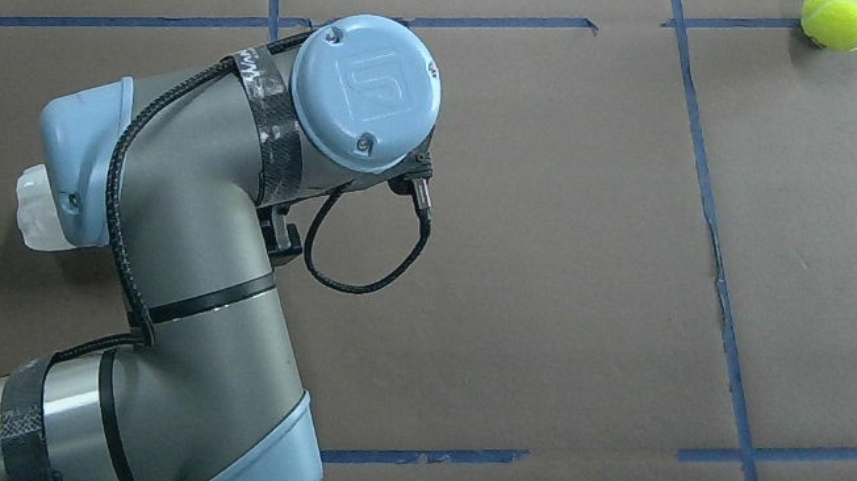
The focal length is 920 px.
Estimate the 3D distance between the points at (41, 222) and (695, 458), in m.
0.58
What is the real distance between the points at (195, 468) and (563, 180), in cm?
52.7
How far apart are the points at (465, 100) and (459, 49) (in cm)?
5.5
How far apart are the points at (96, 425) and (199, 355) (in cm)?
5.7
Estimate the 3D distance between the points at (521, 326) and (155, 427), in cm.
45.7
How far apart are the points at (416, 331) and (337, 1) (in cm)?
32.6
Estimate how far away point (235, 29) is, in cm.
89.4
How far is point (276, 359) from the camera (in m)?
0.44
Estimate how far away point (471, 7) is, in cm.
90.3
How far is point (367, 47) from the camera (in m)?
0.45
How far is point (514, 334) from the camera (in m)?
0.79
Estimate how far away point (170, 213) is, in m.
0.43
